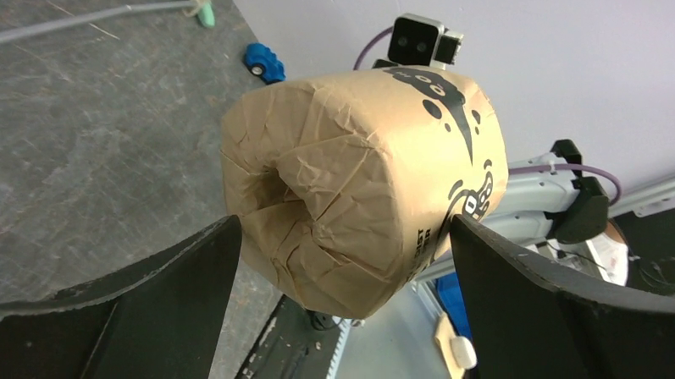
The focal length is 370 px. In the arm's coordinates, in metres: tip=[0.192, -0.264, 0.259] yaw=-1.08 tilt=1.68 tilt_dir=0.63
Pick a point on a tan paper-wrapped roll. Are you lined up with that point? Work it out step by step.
Tan paper-wrapped roll: at (365, 152)
Spot straight below the gripper: (45, 374)
Error right in the picture ≈ -0.030 m, ignoring height (the point only appears right of the landing spot because of the viewpoint)
Error up in the picture ≈ -0.010 m, ignoring height (the point only appears above the landing spot because of the viewpoint)
Picture right, in the arm's axes = (cos(yaw), sin(yaw)) = (cos(-1.08), sin(-1.08)) = (0.471, -0.882)
Picture up, in the arm's axes = (-sin(yaw), cos(yaw)) = (0.882, 0.471)
Move = error right · picture right + error up · picture up = -0.030 · (0.471, -0.882) + (-0.010) · (0.882, 0.471) = (-0.023, 0.022) m
New position = tip + move = (0.192, -0.264) + (-0.023, 0.022) = (0.169, -0.242) m
Distance to move = √((-0.023)² + 0.022²) = 0.032 m
Lined up (within 0.02 m)? 0.032 ≥ 0.02, so no
